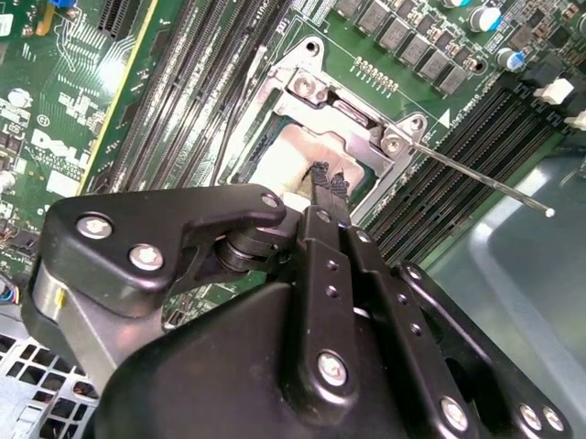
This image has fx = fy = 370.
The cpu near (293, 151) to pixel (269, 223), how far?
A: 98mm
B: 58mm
B
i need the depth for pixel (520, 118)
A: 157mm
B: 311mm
A
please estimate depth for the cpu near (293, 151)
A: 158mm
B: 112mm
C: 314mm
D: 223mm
A
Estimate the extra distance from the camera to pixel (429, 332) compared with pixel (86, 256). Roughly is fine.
22mm
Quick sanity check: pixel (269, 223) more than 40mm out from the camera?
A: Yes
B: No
A
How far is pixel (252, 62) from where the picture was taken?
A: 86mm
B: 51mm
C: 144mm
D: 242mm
C
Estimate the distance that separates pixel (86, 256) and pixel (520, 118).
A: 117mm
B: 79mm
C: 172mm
C
